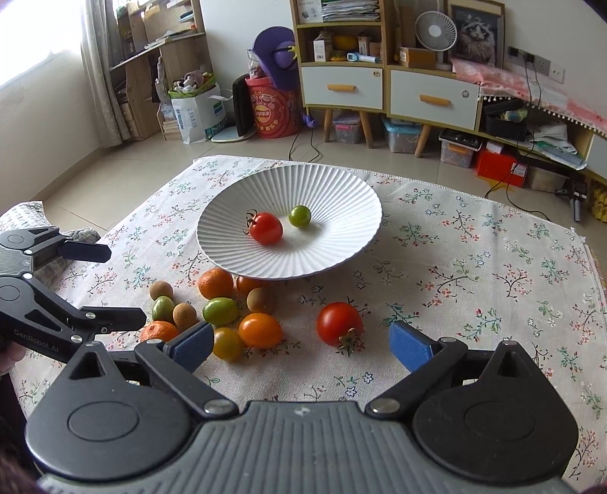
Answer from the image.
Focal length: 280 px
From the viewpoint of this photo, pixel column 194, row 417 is 5.1 centimetres away.
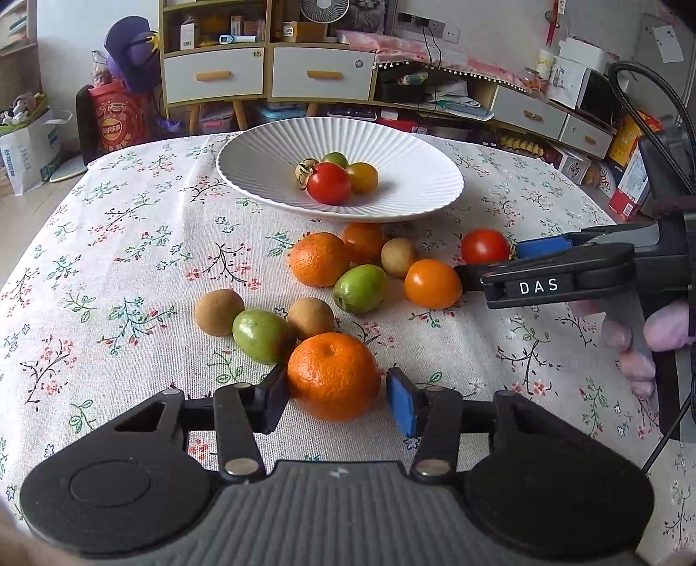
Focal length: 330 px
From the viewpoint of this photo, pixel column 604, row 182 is 140.6 centimetres away.
